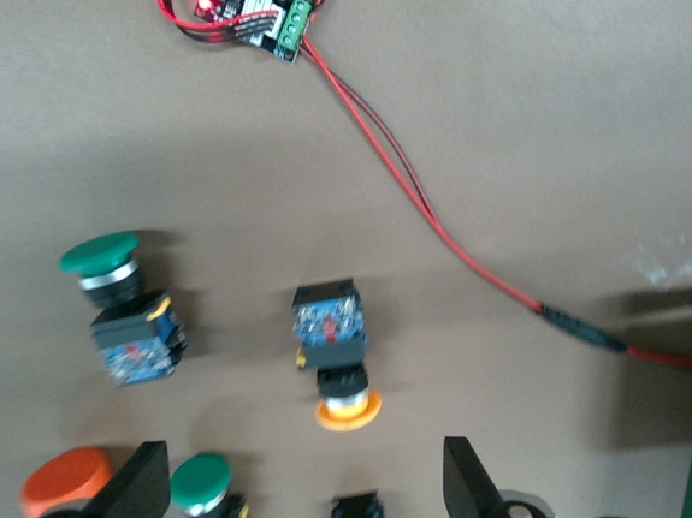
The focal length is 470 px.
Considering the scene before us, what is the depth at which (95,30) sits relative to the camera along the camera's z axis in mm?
218

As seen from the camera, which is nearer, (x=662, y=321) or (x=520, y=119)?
(x=520, y=119)

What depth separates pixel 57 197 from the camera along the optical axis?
0.244 m

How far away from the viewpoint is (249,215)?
250mm

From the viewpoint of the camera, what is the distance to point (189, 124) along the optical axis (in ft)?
0.765

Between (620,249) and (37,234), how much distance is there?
320 millimetres

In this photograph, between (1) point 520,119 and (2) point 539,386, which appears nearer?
(1) point 520,119

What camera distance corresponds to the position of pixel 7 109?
229mm

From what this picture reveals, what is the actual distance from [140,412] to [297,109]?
0.212 m

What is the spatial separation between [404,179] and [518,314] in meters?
0.104

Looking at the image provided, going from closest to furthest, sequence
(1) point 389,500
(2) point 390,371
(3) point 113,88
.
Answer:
(3) point 113,88 → (2) point 390,371 → (1) point 389,500

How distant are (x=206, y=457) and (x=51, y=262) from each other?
6.05 inches

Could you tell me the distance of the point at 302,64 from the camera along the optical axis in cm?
22.5

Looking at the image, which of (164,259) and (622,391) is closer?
(164,259)

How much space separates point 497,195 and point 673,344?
5.77 inches

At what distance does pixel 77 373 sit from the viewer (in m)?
0.281

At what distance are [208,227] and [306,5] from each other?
0.119 meters

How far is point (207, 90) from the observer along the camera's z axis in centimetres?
22.8

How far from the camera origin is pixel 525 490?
316 mm

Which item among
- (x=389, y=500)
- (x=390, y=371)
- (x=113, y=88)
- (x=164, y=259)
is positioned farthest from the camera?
(x=389, y=500)

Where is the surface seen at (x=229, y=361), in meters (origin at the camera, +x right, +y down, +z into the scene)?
(-0.071, 0.062, 0.280)

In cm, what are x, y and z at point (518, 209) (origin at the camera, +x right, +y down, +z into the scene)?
(9.2, -2.6, 25.0)

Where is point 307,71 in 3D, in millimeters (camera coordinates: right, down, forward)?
(-19, -90, 226)
